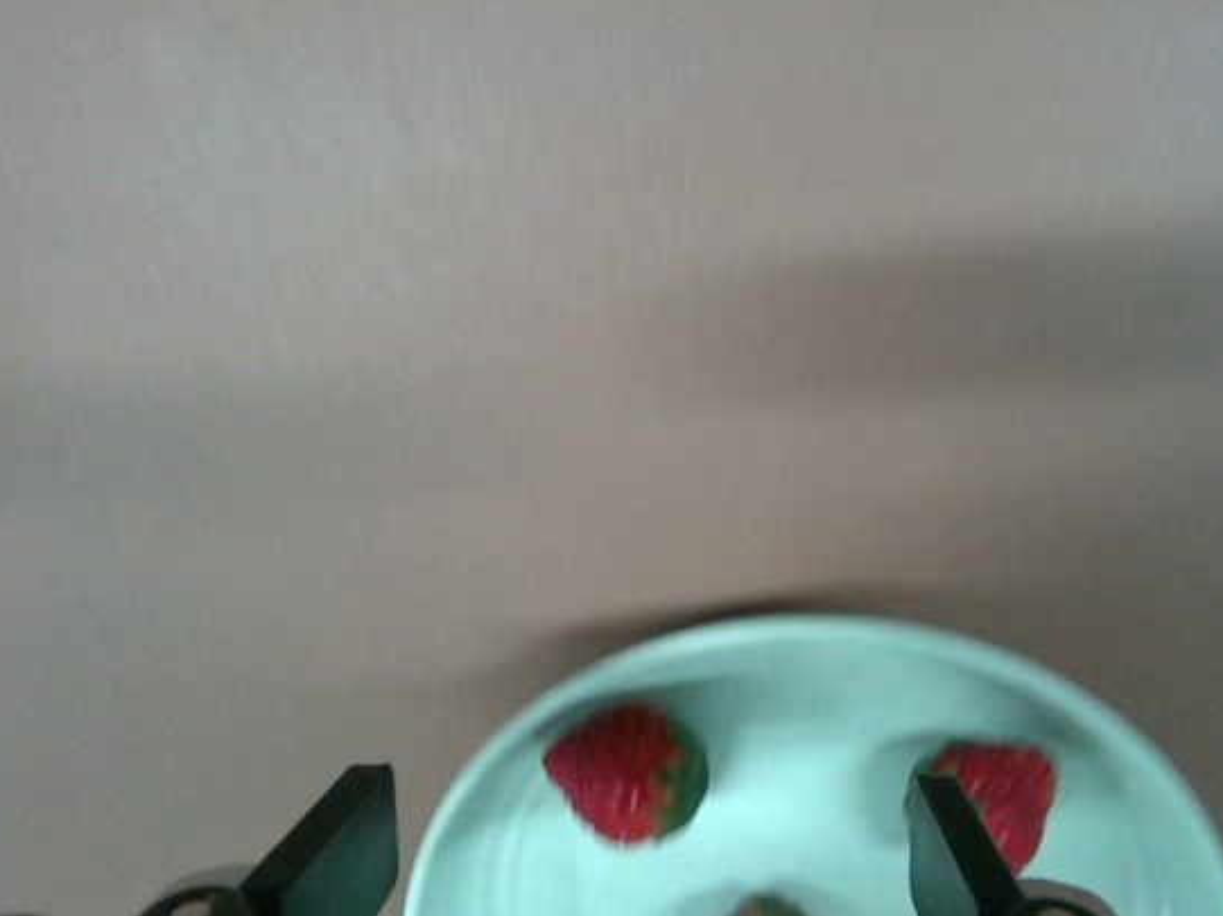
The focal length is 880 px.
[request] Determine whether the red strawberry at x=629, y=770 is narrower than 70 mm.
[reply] Yes
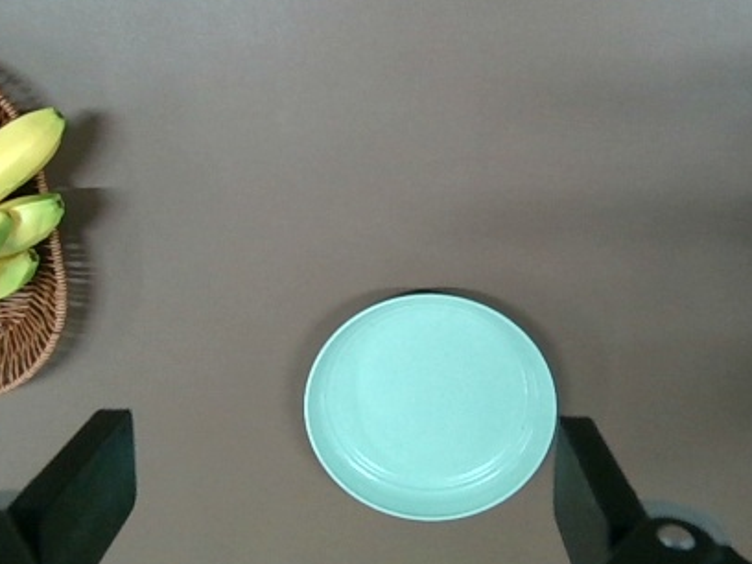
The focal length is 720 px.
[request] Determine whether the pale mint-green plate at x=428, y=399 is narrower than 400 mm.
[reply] Yes
